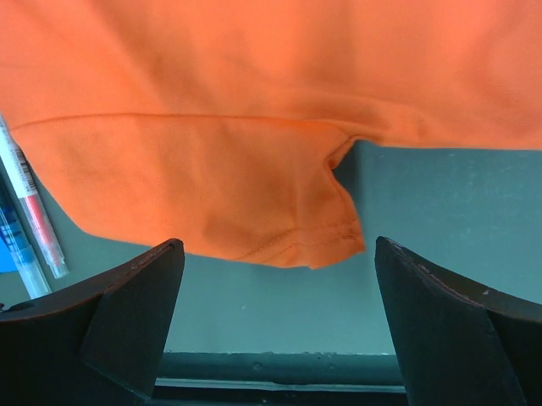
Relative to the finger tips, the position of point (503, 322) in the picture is lower.
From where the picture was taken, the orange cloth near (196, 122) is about 16.1 cm away.
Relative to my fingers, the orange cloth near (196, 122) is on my left.
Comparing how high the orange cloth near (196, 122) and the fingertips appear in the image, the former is higher.
